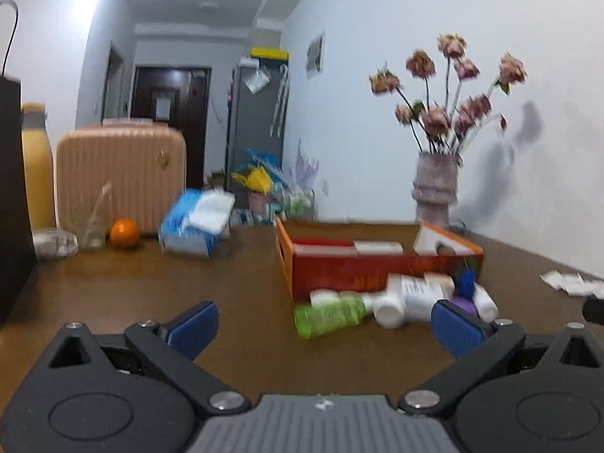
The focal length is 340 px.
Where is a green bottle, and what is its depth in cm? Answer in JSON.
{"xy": [313, 320], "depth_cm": 36.3}
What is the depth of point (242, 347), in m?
0.33
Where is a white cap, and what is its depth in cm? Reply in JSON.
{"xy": [388, 308], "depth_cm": 39.1}
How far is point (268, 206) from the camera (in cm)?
271.8
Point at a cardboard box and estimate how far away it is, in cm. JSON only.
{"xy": [308, 268], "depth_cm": 44.2}
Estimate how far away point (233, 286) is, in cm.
48.8
